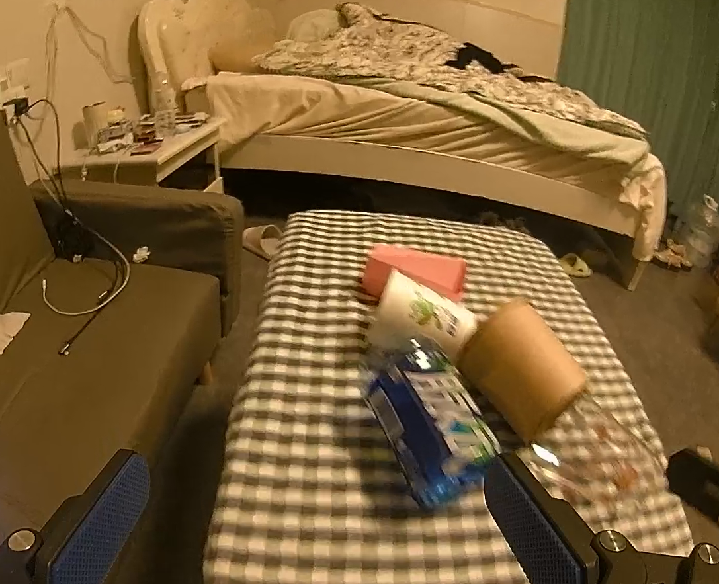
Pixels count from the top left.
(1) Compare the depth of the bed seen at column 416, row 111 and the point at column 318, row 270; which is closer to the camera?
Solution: the point at column 318, row 270
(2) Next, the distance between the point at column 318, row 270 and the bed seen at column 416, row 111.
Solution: ~3.5ft
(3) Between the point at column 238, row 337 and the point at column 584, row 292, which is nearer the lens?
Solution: the point at column 238, row 337
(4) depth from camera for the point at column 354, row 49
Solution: ~4.9ft
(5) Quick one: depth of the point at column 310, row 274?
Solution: ~1.5ft
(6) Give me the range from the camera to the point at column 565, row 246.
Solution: ~5.5ft
